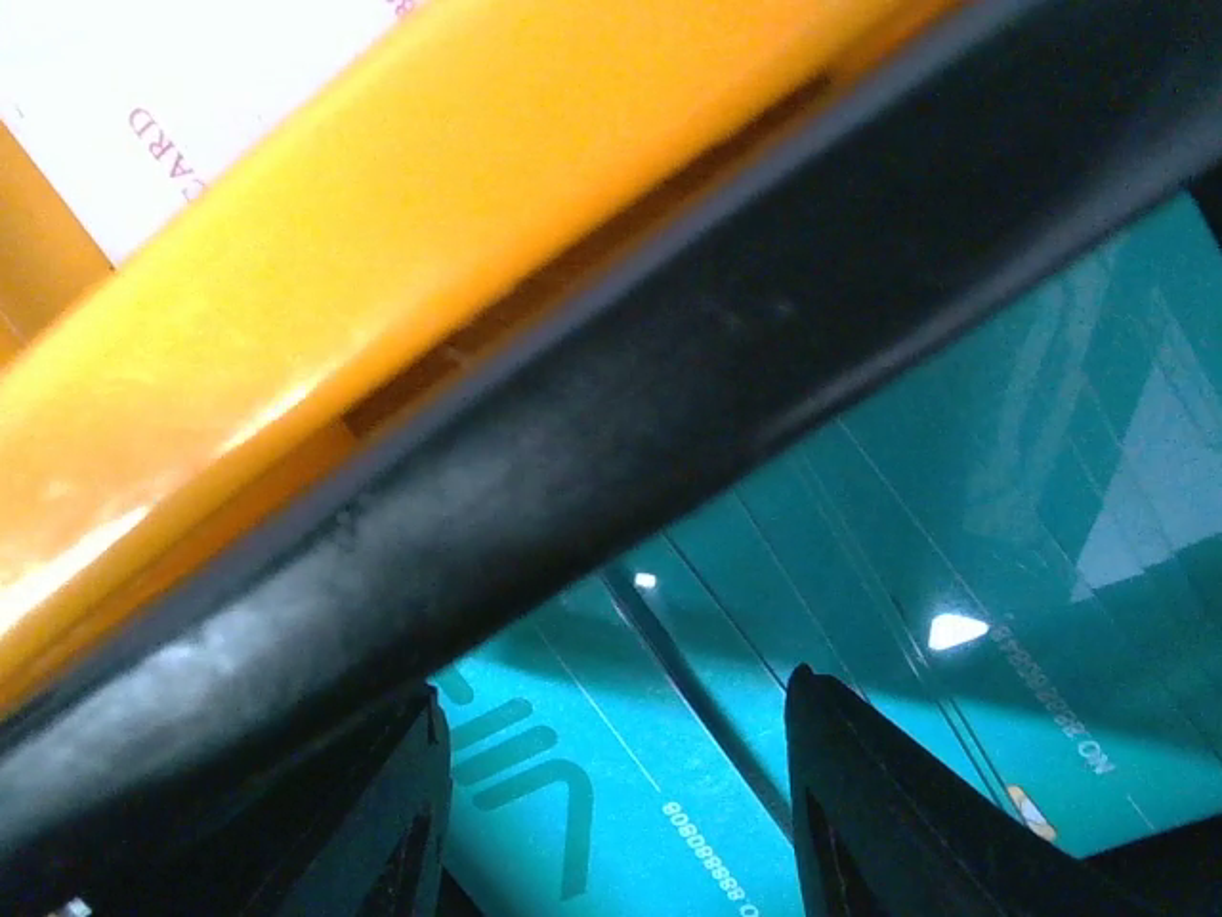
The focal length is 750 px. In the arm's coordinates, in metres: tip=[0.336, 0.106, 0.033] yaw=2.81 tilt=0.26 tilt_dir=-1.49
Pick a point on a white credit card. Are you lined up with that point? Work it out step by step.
White credit card: at (134, 100)
Spot straight below the gripper: (627, 668)
Error right in the image ≈ -0.064 m
Error up in the image ≈ 0.078 m
Image right, in the arm's axes = (cos(yaw), sin(yaw)) = (cos(2.81), sin(2.81)) = (-0.946, 0.326)
Image up, in the arm's axes = (-sin(yaw), cos(yaw)) = (-0.326, -0.946)
Move = error right × image right + error up × image up = -0.064 × (-0.946, 0.326) + 0.078 × (-0.326, -0.946) = (0.035, -0.095) m
Goal = tip + move = (0.336, 0.106) + (0.035, -0.095) = (0.371, 0.011) m
Length of the move = √(0.035² + (-0.095)²) = 0.101 m
Lined up (within 0.02 m)? 0.101 ≥ 0.02, so no
